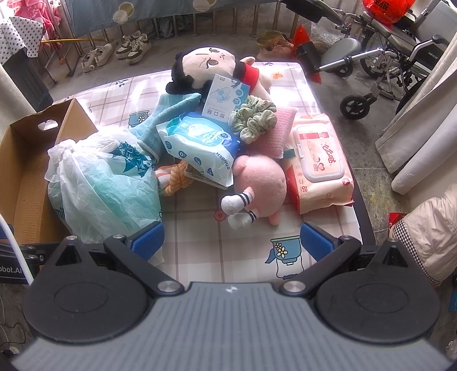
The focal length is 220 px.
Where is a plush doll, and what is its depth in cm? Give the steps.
Pixel: (259, 178)
Edge pixels: (247, 225), (263, 155)
Size in pixels = sqrt((263 - 247)**2 + (225 - 155)**2) = 72 px
Physical size ~ 11.1 cm
Distance = focal length * physical size / size in pixels = 220 * 11.1 / 72 = 33.9 cm
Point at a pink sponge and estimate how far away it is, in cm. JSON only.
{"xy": [268, 144], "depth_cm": 33.9}
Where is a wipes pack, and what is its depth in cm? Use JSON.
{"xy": [191, 137], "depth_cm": 30.6}
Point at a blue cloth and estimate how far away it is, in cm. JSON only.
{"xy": [165, 112], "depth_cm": 35.4}
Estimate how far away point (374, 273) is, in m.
0.055
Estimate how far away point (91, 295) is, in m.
0.044
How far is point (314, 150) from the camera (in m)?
0.373
